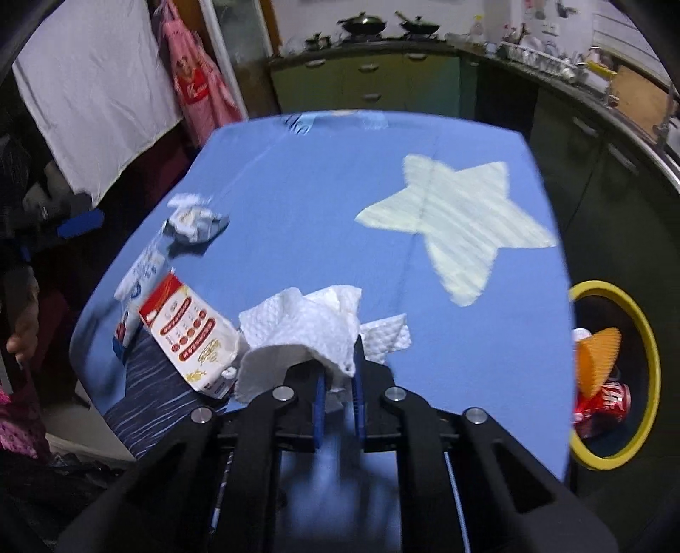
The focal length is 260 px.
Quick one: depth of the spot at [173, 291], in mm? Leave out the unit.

197

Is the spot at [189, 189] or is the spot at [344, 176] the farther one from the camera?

spot at [189, 189]

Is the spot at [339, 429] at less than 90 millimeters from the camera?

no

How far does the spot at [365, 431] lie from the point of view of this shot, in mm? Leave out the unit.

62

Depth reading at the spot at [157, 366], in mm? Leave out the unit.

195

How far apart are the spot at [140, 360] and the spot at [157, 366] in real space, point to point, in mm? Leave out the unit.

30

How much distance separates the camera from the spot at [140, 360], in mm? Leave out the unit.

201

